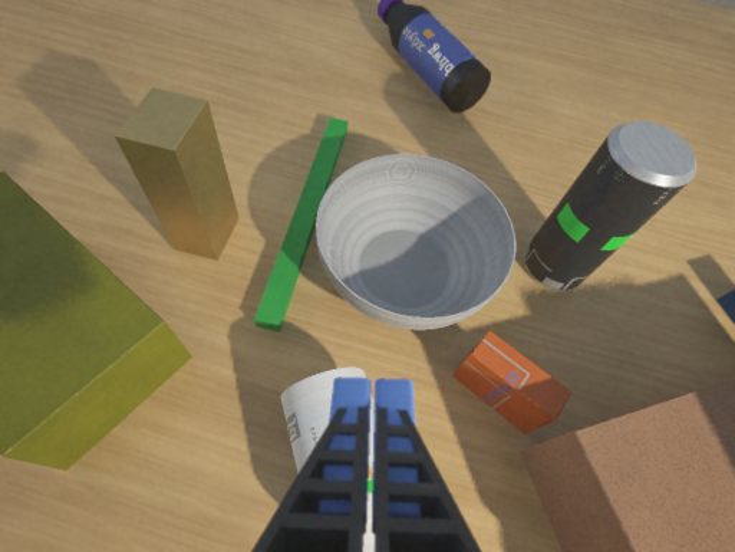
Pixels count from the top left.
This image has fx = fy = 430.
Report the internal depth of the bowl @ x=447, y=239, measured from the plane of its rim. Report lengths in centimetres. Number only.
5

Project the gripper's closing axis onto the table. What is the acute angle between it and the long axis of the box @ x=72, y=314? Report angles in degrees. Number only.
37

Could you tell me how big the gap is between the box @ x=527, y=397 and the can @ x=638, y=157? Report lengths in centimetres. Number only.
9

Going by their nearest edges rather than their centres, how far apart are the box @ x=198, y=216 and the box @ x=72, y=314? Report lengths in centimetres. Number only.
5

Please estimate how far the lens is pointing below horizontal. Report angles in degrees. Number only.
60

